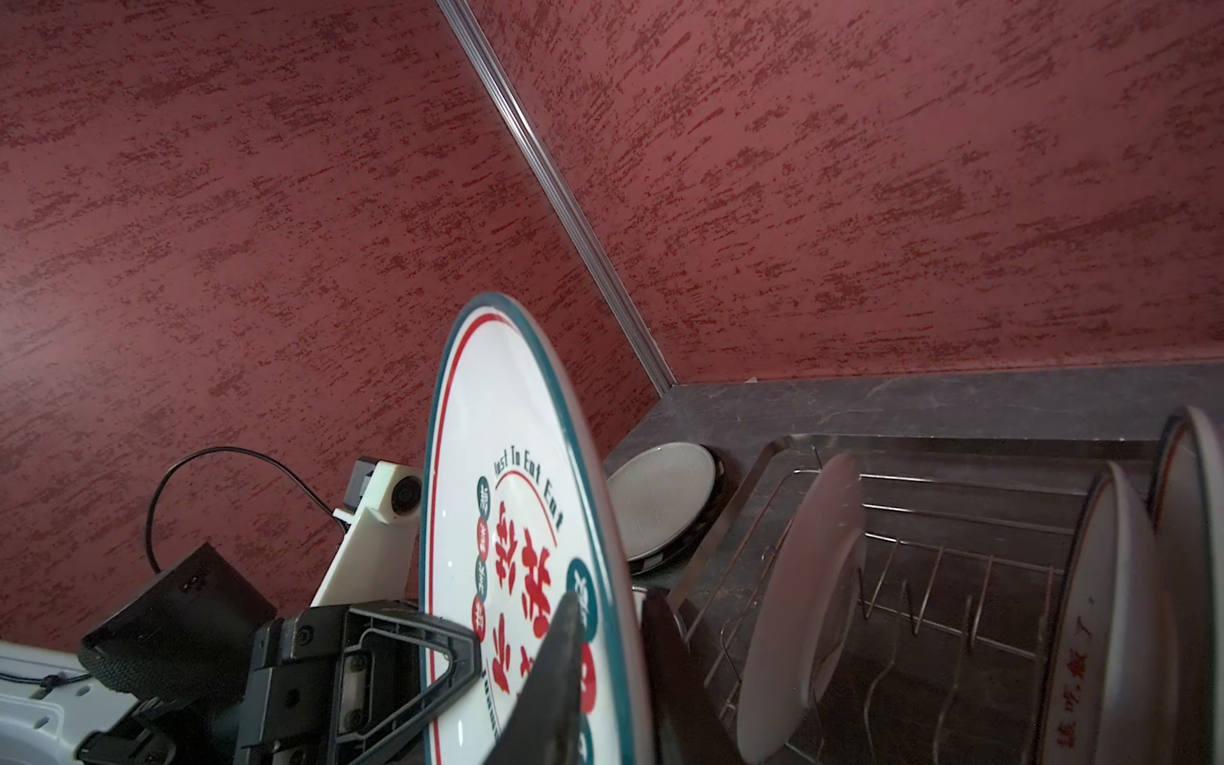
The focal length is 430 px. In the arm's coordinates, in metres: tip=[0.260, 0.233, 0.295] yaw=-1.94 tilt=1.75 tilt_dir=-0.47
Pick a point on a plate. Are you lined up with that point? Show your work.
Plate: pixel (517, 530)
Where the gripper would land, going straight down: below the image
Gap right in the image ≈ -0.029 m
Gap up in the image ≈ 0.048 m
Image right, in the arm's axes = (cos(yaw), sin(yaw)) = (cos(-1.94), sin(-1.94)) = (-0.361, -0.933)
Image up, in the arm's axes = (-sin(yaw), cos(yaw)) = (0.933, -0.361)
Move = gap right × image right + gap up × image up = -0.029 × (-0.361, -0.933) + 0.048 × (0.933, -0.361) = (0.055, 0.010) m
Target = tip + move = (0.260, 0.233) + (0.055, 0.010) = (0.315, 0.243) m
Length of the move = √(0.055² + 0.010²) = 0.056 m
Lined up (within 0.02 m)? 0.056 ≥ 0.02, so no
